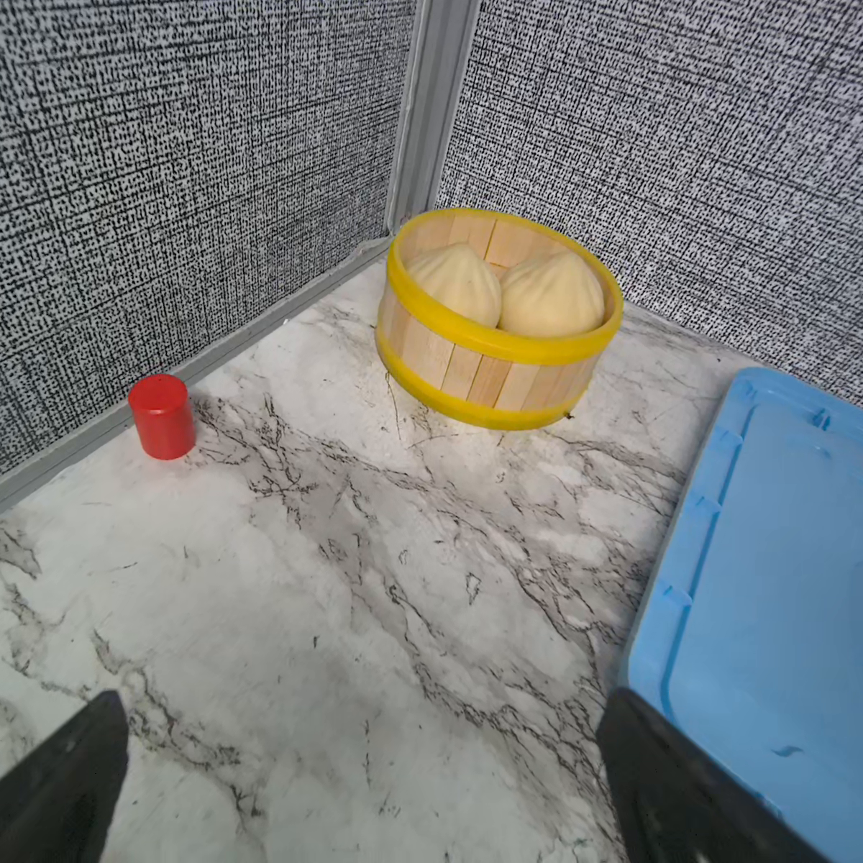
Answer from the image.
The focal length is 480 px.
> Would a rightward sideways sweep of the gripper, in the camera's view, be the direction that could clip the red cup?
no
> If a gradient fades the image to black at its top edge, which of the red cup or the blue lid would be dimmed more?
the red cup
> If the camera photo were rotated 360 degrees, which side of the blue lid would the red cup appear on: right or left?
left
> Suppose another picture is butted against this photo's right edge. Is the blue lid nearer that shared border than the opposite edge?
yes
